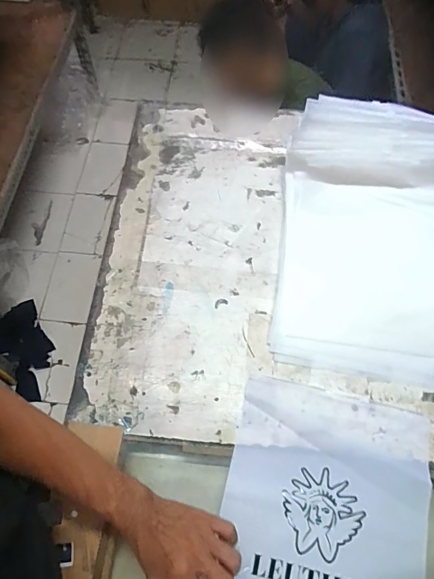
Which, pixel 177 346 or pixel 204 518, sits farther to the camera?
pixel 177 346

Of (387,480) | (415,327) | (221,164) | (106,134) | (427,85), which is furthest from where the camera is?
(106,134)

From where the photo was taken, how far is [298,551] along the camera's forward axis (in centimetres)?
44.8

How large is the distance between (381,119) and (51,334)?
1201 mm

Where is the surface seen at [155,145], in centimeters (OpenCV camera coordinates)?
(-11.6, -26.4, 76.1)

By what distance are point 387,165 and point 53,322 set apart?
119.3 centimetres

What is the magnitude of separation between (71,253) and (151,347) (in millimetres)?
1127

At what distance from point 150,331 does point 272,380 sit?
0.195 metres

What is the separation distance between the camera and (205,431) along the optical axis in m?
0.516

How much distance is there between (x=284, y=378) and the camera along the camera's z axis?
1.827 feet

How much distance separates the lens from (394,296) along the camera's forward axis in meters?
0.596

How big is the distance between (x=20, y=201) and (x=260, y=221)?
1.314m

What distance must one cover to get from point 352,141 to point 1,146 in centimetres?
106.6

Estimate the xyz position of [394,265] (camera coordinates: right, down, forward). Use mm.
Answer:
(268, -33, 614)

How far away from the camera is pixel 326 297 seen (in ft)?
1.996

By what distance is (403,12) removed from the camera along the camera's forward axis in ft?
4.749

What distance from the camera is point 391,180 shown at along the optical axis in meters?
0.658

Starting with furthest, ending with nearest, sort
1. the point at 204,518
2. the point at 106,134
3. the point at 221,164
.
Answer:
the point at 106,134
the point at 221,164
the point at 204,518

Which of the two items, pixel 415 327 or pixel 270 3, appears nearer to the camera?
pixel 415 327

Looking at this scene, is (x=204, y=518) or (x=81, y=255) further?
(x=81, y=255)

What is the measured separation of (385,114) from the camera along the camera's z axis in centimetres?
66.9

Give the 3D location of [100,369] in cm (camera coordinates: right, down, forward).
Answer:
(-17.0, 11.8, 55.5)

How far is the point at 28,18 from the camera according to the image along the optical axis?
4.901 feet
